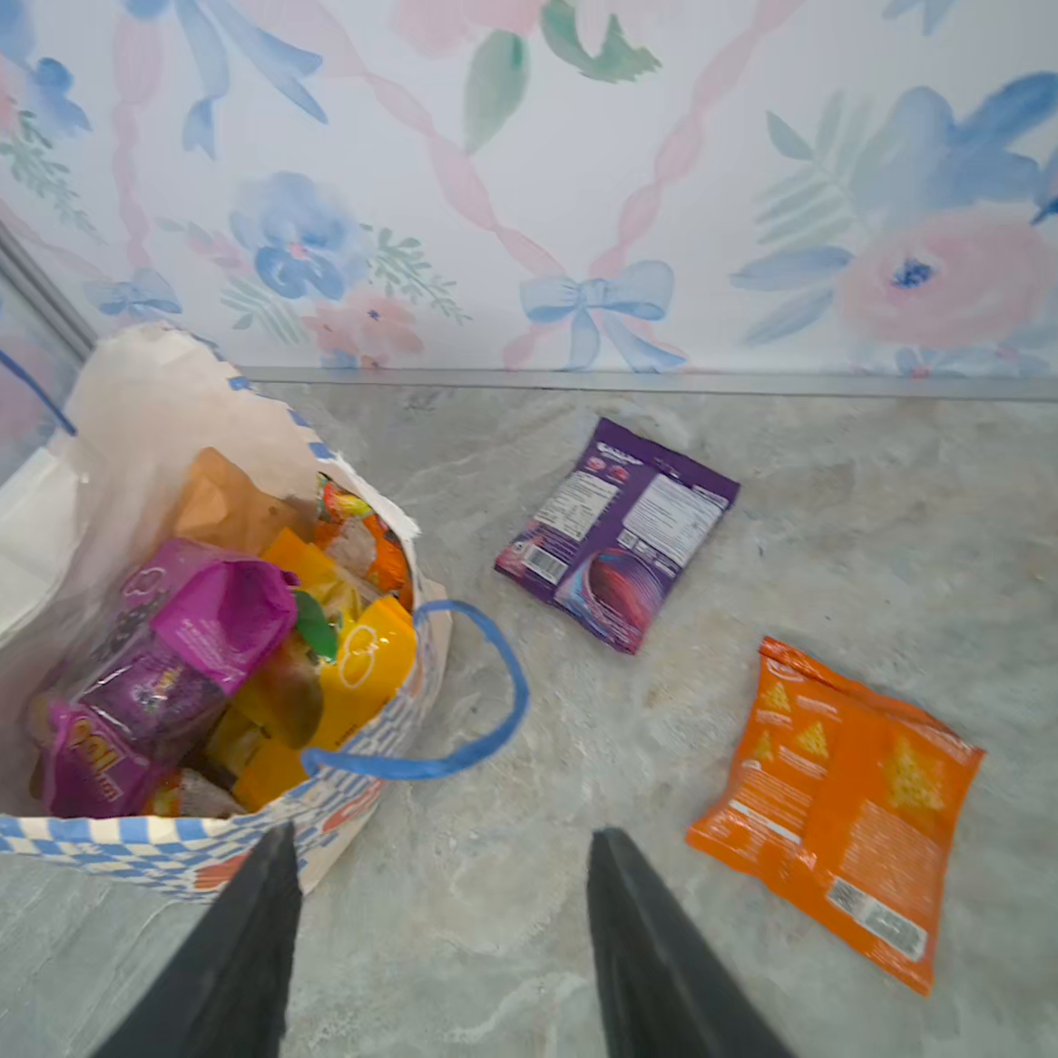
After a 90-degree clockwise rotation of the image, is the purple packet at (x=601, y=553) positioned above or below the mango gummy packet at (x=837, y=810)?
Above.
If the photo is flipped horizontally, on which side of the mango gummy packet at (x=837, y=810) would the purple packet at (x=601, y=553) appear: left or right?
Right.
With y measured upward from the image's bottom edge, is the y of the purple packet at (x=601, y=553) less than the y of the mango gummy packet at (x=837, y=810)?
No.
